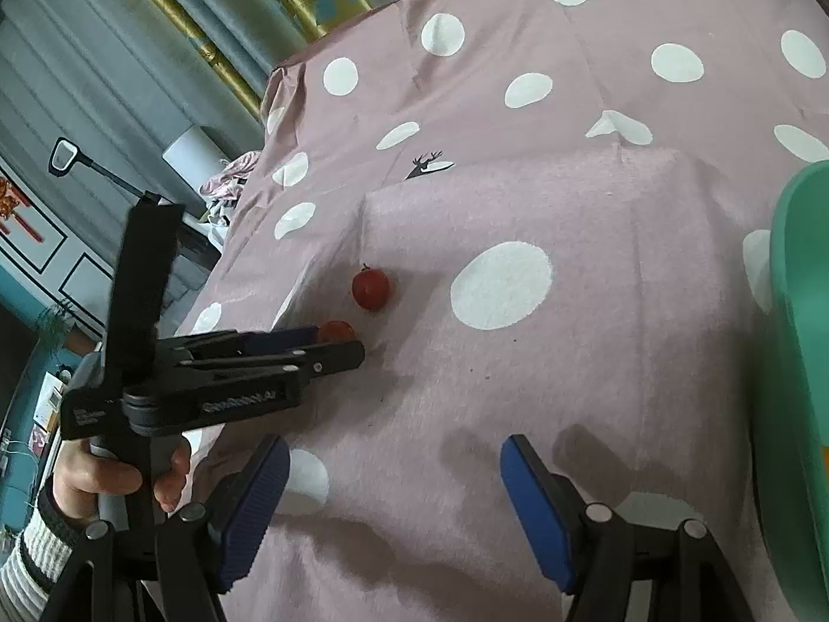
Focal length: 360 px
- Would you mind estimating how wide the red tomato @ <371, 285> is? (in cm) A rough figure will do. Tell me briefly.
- 3 centimeters wide.
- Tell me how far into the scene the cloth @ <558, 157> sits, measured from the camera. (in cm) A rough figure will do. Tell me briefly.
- About 21 centimeters.
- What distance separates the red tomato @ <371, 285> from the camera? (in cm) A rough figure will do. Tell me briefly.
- Around 26 centimeters.
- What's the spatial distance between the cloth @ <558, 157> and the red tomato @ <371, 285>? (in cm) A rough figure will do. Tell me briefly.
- Looks like 17 centimeters.
